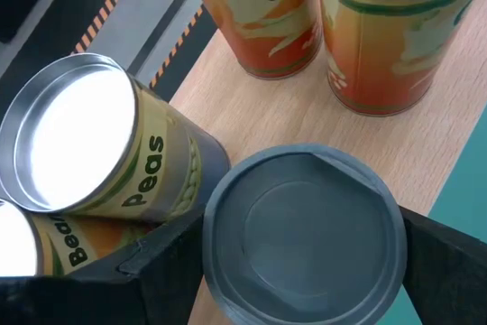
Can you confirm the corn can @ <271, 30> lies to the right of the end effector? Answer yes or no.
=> No.
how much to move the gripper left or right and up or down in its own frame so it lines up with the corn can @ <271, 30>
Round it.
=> Left 1 centimeter, up 7 centimeters.
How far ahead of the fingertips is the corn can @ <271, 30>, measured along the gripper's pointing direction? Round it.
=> About 8 centimeters.
